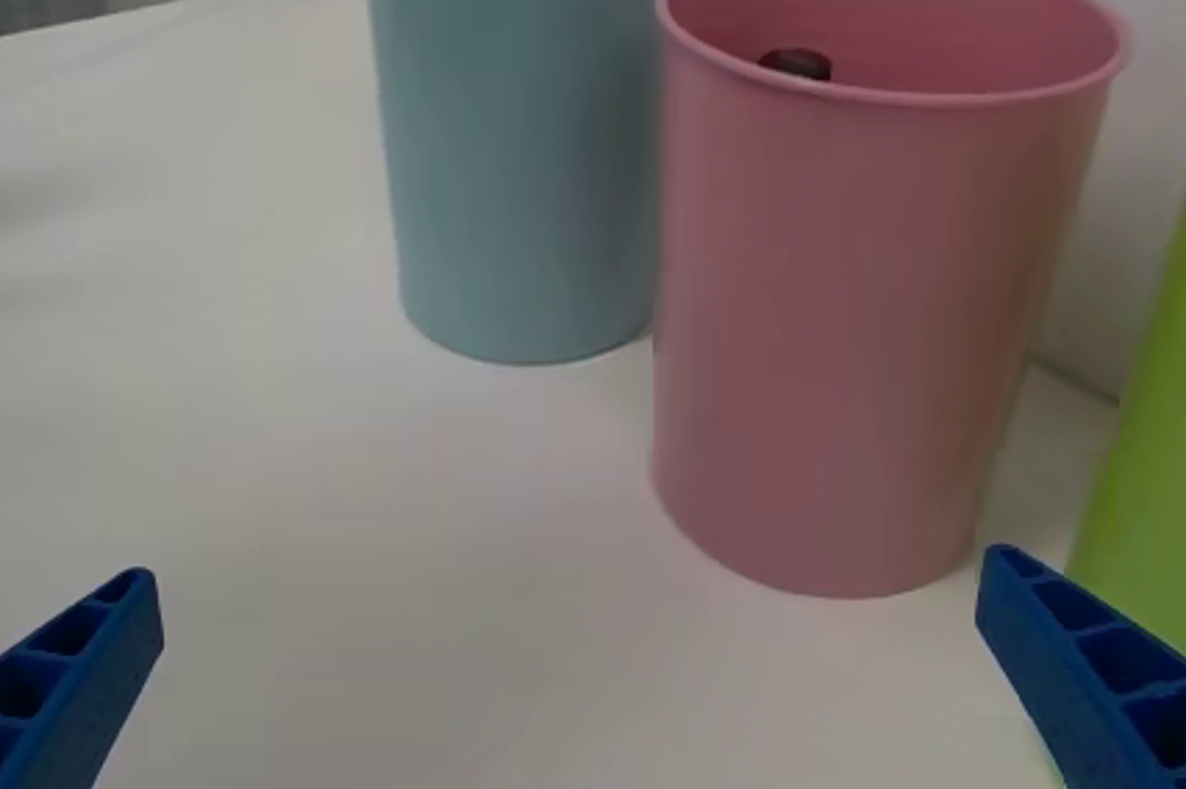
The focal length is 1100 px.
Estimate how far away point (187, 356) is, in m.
0.582
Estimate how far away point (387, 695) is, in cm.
40.4
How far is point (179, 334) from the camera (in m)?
0.600
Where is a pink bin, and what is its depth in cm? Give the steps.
Location: (867, 287)
Endpoints: (660, 268), (1052, 275)
Apparent size = sqrt((1052 - 660)^2 + (275 - 268)^2) = 392 px
Real size ≈ 13.9 cm
Depth = focal length * real size / apparent size = 1100 * 13.9 / 392 = 39.0 cm
